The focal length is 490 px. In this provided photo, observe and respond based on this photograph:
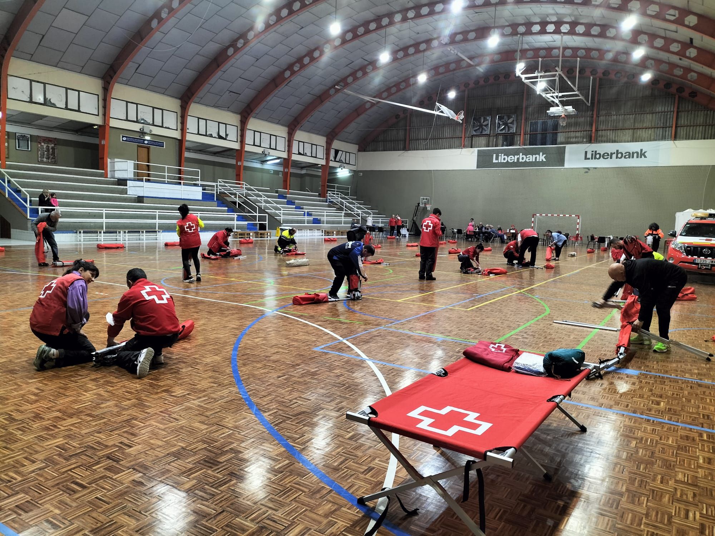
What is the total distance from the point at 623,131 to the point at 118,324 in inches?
1453

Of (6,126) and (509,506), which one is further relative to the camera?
(6,126)

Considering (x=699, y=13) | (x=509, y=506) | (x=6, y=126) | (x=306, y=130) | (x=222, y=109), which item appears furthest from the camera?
(x=306, y=130)

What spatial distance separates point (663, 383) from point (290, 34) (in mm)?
26924

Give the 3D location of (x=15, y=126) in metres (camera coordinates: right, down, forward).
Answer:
(-18.38, -7.59, 26.31)

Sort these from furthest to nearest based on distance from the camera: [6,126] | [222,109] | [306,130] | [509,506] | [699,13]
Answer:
[306,130] → [222,109] → [6,126] → [699,13] → [509,506]

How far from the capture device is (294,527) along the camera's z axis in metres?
2.74

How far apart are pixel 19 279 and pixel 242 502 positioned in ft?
35.1

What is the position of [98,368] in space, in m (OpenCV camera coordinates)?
(-2.87, 1.12, 5.43)

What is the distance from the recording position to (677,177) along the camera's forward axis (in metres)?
32.2

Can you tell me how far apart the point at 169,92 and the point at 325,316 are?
26.1 m

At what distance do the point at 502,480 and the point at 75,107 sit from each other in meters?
28.7

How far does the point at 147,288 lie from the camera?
17.6 ft

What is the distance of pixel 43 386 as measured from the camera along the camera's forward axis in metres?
4.82

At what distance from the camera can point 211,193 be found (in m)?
33.2

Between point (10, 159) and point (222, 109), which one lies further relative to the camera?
point (222, 109)

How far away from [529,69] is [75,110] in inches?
1191

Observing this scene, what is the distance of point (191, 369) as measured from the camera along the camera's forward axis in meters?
5.43

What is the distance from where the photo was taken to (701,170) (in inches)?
1244

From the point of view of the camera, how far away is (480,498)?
2652 millimetres

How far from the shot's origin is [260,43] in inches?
1076

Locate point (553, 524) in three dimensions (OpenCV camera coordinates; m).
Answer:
(1.13, 1.48, 2.83)

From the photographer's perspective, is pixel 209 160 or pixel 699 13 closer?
pixel 699 13
